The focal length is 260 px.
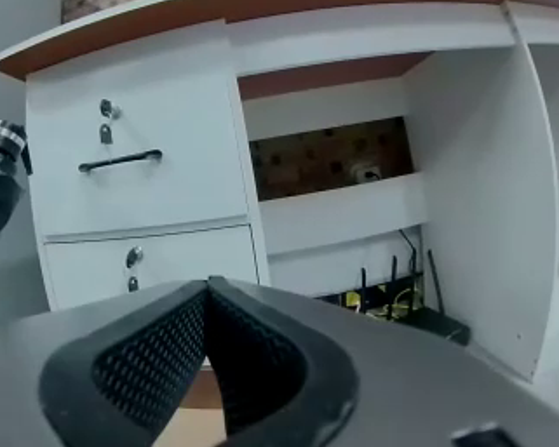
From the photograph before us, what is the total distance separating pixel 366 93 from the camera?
706 mm

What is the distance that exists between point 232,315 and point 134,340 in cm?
3.7

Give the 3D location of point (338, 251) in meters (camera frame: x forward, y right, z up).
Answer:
(0.851, 0.181, -0.087)

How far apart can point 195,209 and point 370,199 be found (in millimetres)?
569

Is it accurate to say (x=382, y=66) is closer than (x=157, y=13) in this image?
No

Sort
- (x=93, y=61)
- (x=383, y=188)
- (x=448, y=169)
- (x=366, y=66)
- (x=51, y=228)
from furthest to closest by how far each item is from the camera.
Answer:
(x=383, y=188), (x=448, y=169), (x=366, y=66), (x=51, y=228), (x=93, y=61)

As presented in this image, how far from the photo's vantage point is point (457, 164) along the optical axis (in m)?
0.61

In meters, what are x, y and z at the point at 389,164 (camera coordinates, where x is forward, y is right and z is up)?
(0.900, 0.382, 0.187)

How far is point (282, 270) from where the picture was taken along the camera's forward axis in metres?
0.85

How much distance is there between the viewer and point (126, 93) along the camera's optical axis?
25.9 centimetres

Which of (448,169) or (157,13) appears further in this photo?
(448,169)

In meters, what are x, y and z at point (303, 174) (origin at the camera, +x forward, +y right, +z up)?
(0.876, 0.083, 0.157)

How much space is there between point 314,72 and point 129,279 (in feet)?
1.74

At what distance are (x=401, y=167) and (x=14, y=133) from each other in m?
1.01

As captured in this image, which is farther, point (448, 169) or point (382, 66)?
point (448, 169)

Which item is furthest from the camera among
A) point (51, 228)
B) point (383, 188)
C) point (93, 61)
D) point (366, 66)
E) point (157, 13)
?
point (383, 188)

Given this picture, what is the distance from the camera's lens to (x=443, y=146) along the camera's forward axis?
0.64m

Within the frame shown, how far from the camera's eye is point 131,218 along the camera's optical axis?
291mm

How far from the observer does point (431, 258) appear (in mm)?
784

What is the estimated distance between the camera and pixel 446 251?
71.4cm

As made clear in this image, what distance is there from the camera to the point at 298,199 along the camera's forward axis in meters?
0.72

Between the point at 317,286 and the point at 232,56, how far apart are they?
73.8 cm

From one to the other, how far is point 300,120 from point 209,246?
1.676ft
